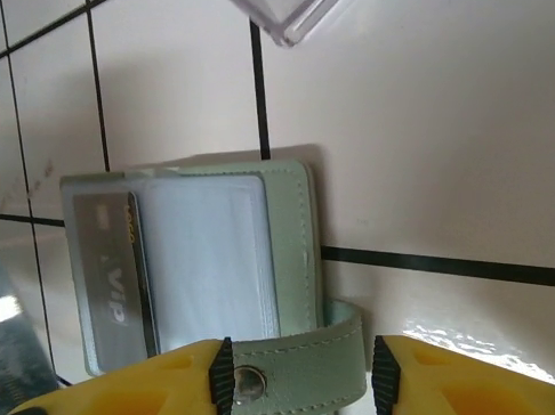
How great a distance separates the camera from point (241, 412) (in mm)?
110

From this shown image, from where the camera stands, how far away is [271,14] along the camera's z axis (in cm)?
13.0

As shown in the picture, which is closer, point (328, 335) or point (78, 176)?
point (328, 335)

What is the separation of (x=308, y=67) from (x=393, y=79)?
27mm

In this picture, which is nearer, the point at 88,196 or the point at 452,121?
the point at 452,121

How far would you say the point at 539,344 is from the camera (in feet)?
0.313

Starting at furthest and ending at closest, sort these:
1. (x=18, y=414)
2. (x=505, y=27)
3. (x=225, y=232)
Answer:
(x=225, y=232)
(x=505, y=27)
(x=18, y=414)

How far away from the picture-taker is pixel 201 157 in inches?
6.36

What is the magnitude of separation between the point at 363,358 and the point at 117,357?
0.135 meters

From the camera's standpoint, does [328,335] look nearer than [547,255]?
No

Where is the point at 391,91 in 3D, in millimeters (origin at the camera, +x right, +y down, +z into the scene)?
(28, -28, 109)

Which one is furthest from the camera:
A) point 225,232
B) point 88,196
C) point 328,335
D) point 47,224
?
point 47,224

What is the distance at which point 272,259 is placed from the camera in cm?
13.8

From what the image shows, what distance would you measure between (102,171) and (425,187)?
6.17 inches

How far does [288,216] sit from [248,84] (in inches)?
1.70

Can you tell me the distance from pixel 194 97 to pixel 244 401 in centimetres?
10.1

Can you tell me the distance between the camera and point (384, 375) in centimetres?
8.8

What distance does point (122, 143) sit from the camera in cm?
19.5

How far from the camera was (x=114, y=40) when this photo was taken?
0.188 meters

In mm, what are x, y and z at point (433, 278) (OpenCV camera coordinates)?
(38, 17, 109)

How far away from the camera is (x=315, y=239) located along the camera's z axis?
131 millimetres

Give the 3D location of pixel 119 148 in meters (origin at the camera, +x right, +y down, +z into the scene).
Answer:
(-0.069, -0.026, 0.198)
